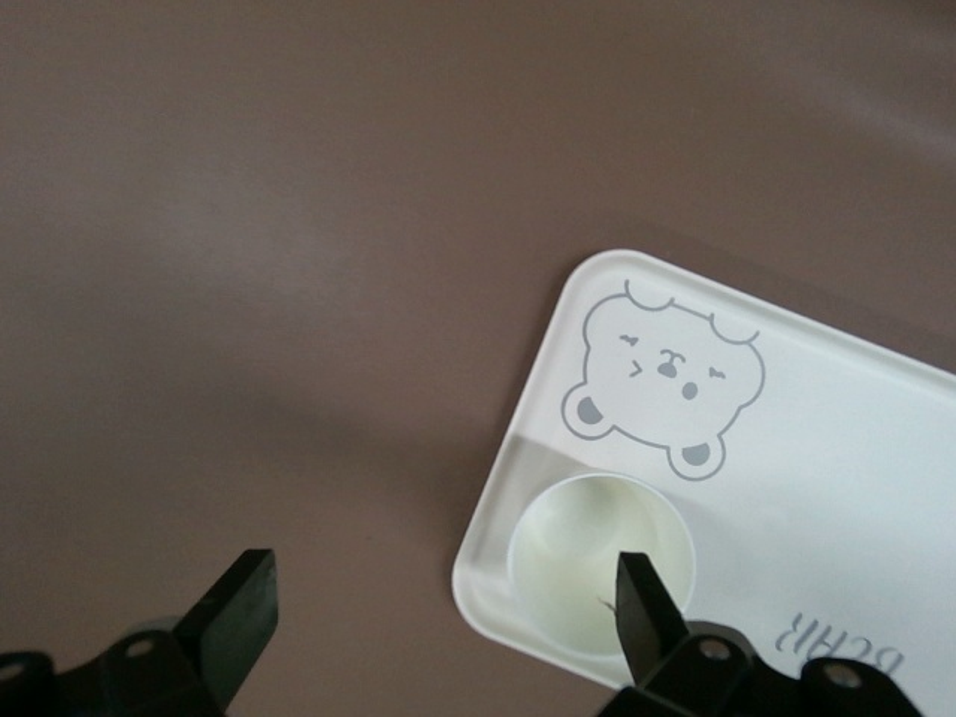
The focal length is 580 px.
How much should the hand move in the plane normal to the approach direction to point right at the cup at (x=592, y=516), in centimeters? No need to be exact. 7 centimeters right / 3 centimeters down
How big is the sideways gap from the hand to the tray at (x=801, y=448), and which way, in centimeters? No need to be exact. 18 centimeters right
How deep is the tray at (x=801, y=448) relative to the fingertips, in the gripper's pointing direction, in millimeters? around 149 millimeters
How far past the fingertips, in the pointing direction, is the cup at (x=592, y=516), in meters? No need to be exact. around 0.15 meters
